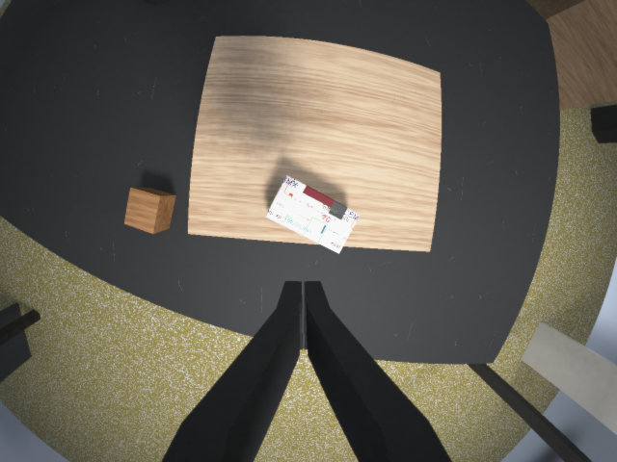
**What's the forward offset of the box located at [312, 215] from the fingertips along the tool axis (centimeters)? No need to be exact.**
~12 cm

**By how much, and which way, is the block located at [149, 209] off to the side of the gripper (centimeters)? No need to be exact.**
15 cm to the left

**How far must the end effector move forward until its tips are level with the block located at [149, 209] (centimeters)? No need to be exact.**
~12 cm

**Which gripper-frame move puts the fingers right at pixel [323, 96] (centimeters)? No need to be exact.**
2 cm to the right, 12 cm up, 18 cm forward

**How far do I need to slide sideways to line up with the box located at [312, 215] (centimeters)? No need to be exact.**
1 cm to the right

